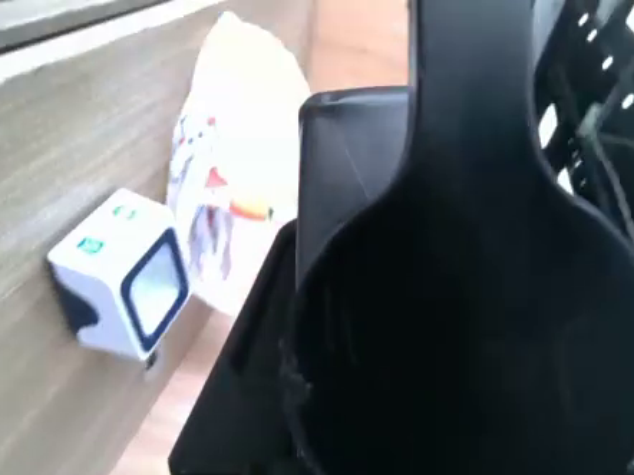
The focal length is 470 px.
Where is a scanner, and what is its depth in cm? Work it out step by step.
Pixel: (122, 273)
Edges: (61, 300), (182, 259)
Apparent span = sqrt((182 - 61)^2 + (300 - 259)^2) = 128 px
Actual span ≈ 10.4 cm
Distance = focal length * actual span / apparent span = 470 * 10.4 / 128 = 38.2 cm
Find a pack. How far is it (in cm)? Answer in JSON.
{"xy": [237, 151], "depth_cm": 49.6}
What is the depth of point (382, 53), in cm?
87.9
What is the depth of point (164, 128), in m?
0.459
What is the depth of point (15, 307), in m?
0.331
